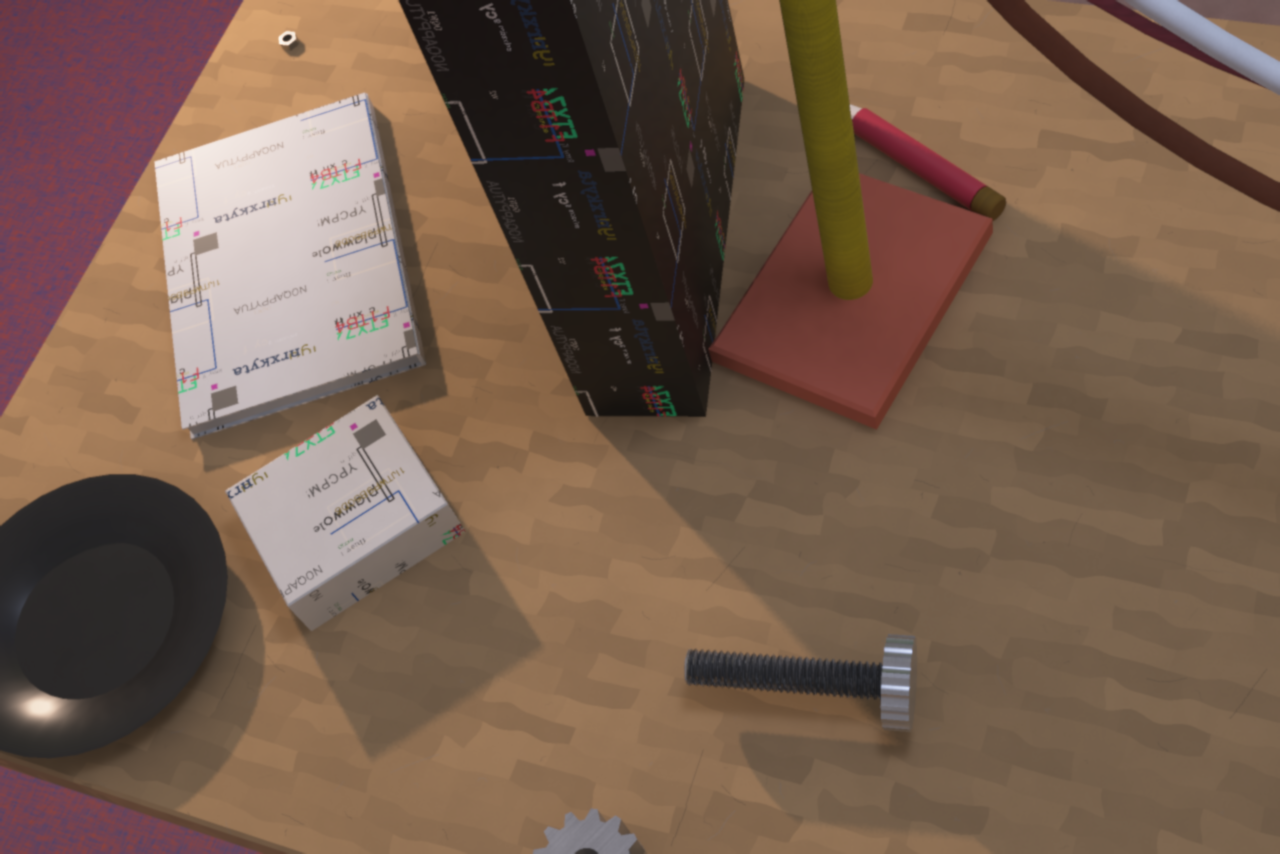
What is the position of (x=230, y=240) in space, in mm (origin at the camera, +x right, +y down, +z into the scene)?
(-216, -98, 858)

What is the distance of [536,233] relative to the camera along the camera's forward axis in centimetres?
64.6

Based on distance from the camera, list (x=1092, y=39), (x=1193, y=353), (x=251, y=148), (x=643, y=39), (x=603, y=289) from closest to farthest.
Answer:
(x=643, y=39) → (x=603, y=289) → (x=1193, y=353) → (x=1092, y=39) → (x=251, y=148)

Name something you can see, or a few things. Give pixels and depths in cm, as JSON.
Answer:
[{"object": "bolt", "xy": [819, 676], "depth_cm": 65.8}, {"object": "plate", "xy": [103, 610], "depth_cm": 76.8}]

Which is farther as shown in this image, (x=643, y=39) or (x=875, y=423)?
(x=875, y=423)

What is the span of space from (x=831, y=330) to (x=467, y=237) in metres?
0.206

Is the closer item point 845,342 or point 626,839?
point 626,839

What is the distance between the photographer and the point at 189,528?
0.770 meters

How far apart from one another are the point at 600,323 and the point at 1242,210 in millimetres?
308

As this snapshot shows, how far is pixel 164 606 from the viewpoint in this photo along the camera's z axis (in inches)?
30.00

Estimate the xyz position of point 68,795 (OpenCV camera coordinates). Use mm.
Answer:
(-557, 359, 1585)

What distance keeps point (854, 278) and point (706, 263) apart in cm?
6.9

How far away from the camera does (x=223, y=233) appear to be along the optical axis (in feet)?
2.827

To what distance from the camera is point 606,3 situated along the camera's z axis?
57.4 centimetres

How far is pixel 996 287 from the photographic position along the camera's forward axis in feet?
2.504

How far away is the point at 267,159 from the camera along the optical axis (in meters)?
0.882

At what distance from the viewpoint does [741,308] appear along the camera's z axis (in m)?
0.768

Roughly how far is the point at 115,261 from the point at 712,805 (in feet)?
1.485
